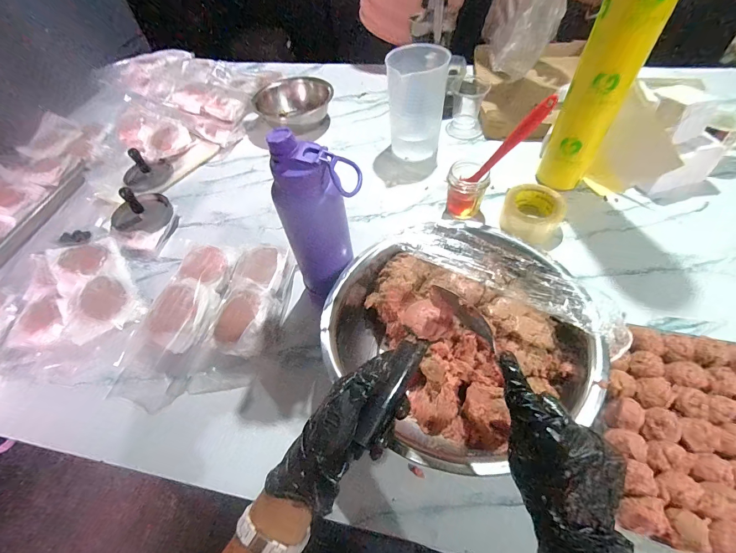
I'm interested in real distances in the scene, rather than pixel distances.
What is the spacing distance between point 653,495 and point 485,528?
0.189 m

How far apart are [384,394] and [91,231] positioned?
698 millimetres

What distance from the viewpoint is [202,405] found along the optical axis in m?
0.518

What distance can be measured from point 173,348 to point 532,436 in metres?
0.492

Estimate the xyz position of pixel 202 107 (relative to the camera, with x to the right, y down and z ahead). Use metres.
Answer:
(-0.411, -0.421, 0.863)

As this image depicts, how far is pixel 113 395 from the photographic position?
21.08 inches

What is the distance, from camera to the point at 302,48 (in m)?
2.017

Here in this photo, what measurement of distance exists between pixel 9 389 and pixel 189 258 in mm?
329

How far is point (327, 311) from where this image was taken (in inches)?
18.90

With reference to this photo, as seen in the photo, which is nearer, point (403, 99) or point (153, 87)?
point (403, 99)

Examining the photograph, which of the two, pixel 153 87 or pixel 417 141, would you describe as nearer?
pixel 417 141

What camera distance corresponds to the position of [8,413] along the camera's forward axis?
53.0 centimetres

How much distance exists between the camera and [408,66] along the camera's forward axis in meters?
0.750

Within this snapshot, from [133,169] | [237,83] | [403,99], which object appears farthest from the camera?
[237,83]

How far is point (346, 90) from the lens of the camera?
3.372 ft

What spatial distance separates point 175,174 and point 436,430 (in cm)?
80.8

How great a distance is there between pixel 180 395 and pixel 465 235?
1.640 ft

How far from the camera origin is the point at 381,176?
794 mm

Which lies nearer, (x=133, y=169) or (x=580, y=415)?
(x=580, y=415)

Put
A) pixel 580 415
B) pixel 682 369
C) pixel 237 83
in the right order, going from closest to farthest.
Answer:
pixel 580 415 < pixel 682 369 < pixel 237 83

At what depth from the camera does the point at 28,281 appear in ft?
2.083

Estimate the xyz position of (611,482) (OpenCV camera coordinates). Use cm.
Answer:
(17.5, 14.8, 24.9)

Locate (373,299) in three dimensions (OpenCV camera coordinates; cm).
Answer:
(0.9, 3.6, 54.6)
